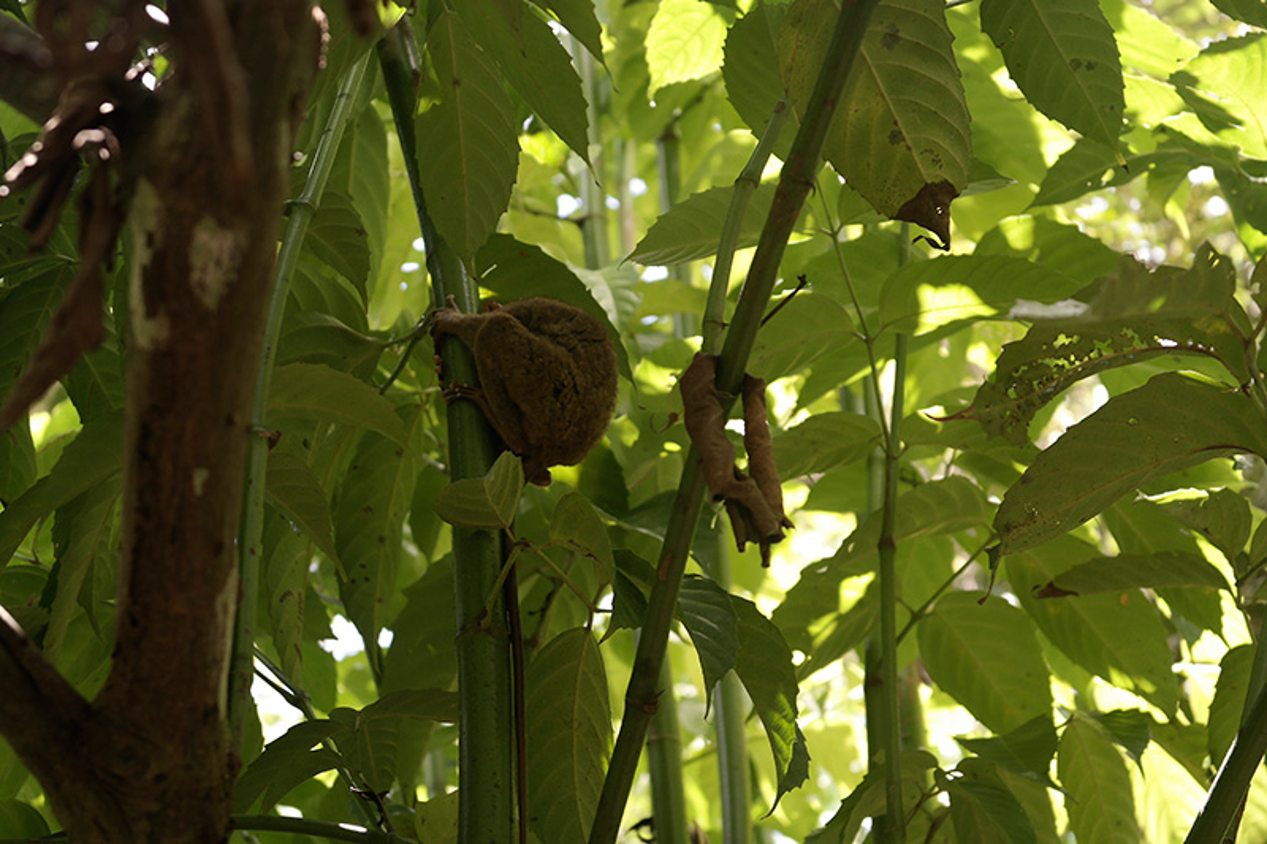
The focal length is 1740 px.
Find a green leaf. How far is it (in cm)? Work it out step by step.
Location: (1115, 336)
Endpoints: (966, 412), (1232, 285)
Apparent span = sqrt((1232 - 966)**2 + (412 - 285)**2) = 295 px
Actual span ~ 14.2 cm
Depth = focal length * actual span / apparent span = 1740 * 14.2 / 295 = 83.8 cm
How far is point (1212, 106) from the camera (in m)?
1.187
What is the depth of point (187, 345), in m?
0.567
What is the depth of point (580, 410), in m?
1.175
